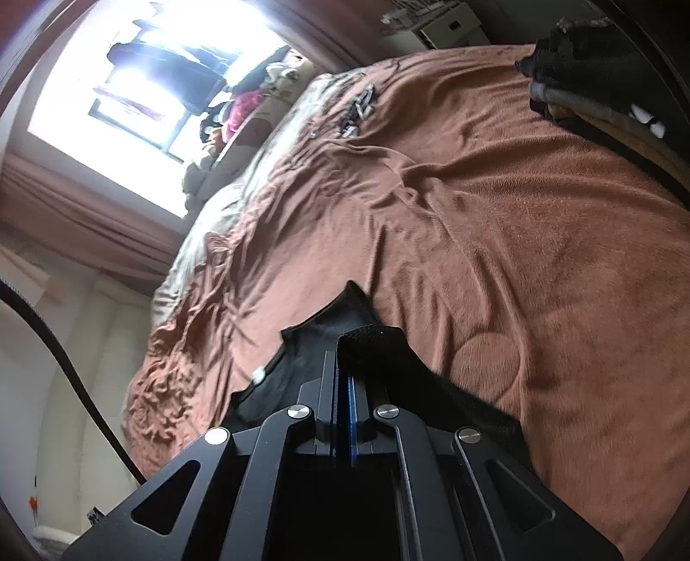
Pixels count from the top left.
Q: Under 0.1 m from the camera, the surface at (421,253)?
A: No.
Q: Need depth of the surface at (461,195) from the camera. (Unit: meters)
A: 0.195 m.
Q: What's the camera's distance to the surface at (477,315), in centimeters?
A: 14.5 cm.
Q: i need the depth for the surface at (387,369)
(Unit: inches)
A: 4.6 in.
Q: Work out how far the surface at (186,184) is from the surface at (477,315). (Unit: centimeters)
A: 138.9 cm.
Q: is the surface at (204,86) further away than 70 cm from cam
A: Yes.
